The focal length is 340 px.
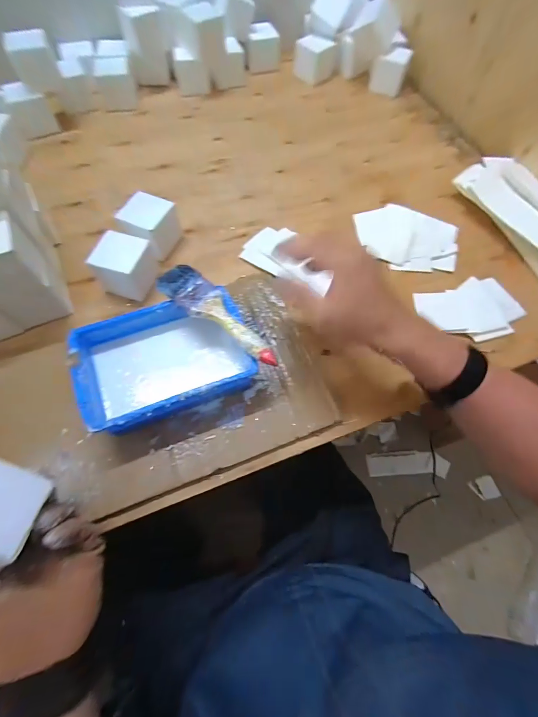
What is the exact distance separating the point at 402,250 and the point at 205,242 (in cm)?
33.1

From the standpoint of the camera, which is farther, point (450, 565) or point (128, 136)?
point (450, 565)

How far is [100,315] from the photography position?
0.500m

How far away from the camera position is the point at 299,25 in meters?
0.740

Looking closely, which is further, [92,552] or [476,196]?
[476,196]

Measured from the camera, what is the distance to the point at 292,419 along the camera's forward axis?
442 millimetres

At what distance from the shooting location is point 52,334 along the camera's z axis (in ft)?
1.552

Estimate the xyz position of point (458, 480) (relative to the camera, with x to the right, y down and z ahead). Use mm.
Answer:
(636, 410, 1123)

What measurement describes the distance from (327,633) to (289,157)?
0.768 meters

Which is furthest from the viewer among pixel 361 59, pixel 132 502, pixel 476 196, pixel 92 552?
pixel 361 59

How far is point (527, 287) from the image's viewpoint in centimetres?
53.6

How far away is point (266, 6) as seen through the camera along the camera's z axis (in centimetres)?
71.6

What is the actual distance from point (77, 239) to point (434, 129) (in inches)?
29.91

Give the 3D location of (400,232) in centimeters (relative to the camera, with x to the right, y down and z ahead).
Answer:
(22.5, -21.6, 57.2)

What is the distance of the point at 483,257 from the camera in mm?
579

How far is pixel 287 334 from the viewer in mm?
487

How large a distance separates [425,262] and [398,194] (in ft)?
0.550

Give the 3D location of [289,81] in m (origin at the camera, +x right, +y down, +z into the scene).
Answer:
(0.050, -0.660, 0.798)

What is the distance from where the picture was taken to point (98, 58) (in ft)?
2.252

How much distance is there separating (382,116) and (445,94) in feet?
0.434

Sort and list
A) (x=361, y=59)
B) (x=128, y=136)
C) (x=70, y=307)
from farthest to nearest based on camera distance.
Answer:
(x=361, y=59) → (x=128, y=136) → (x=70, y=307)

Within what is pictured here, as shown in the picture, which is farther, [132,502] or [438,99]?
[438,99]

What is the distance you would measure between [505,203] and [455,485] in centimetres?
91.7
